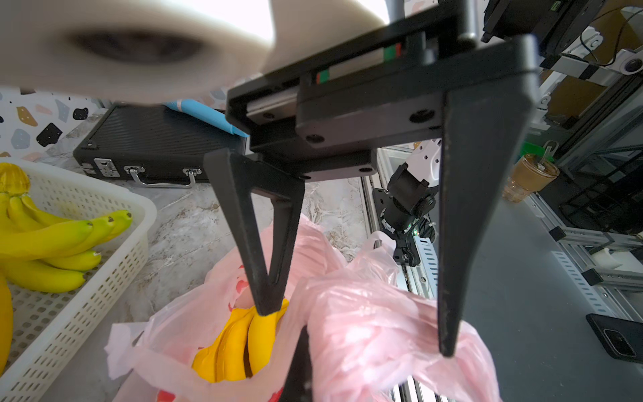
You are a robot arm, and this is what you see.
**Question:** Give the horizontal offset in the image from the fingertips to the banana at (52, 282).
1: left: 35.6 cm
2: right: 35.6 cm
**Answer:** 1

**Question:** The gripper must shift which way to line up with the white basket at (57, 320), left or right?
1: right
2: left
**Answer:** 2

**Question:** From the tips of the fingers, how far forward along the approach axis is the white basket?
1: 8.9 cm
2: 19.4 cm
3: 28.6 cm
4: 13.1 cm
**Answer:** 1

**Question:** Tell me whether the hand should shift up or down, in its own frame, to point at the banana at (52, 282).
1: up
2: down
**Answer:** 2

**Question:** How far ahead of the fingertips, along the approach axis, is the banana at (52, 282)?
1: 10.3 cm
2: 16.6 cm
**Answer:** 2

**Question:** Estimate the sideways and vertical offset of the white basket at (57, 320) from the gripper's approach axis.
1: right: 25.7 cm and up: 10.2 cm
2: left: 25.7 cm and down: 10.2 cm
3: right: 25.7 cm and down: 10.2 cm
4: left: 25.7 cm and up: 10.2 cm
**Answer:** 2

